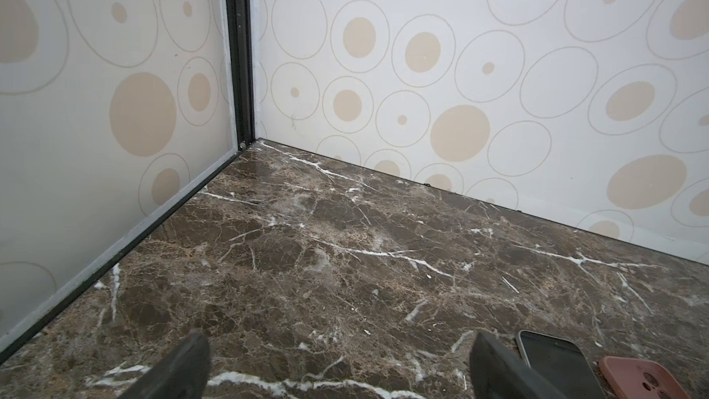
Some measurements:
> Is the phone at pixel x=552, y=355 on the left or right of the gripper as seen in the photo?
Right
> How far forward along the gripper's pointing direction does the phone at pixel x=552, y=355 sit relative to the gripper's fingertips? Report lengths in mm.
Roughly 121 mm
